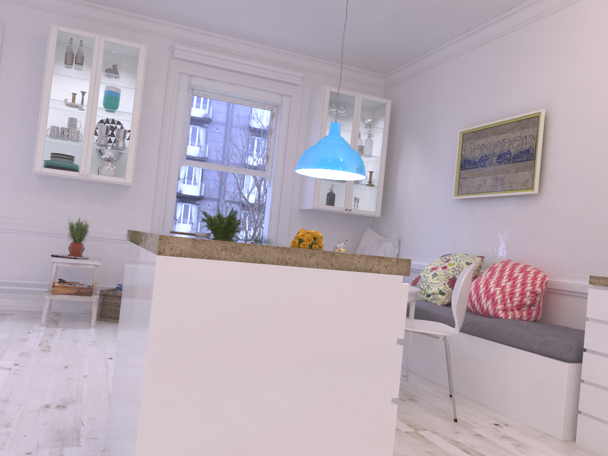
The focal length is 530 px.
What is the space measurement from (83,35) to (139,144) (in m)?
1.08

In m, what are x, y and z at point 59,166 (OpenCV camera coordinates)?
(-2.14, -0.54, 4.59)

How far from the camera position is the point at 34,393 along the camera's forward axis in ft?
8.42

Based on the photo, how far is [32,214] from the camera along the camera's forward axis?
4.87m

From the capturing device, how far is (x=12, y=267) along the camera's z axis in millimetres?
4817

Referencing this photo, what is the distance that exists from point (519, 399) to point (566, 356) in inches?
16.0

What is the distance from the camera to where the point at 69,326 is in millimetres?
4265

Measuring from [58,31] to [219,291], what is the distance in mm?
4318

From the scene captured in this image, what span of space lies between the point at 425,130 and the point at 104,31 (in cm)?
331

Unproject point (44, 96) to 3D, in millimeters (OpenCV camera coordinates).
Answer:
(-2239, -1136, 4548)

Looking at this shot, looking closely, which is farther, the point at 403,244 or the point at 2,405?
the point at 403,244

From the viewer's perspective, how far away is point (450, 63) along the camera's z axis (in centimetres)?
511

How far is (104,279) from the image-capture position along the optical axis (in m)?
5.11

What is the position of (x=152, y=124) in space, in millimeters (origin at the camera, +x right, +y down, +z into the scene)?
(-1512, -1037, 5268)

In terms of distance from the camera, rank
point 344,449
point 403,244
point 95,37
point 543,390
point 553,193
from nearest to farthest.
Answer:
1. point 344,449
2. point 543,390
3. point 553,193
4. point 95,37
5. point 403,244

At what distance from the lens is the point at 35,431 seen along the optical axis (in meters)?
2.11

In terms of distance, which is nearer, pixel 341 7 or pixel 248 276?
pixel 248 276

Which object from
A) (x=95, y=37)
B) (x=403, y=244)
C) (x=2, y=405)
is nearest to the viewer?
(x=2, y=405)

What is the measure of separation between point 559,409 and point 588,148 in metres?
1.81

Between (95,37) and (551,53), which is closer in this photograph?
(551,53)

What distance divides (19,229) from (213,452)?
4361 millimetres

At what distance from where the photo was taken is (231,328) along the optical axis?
47.9 inches

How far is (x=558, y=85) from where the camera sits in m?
3.86
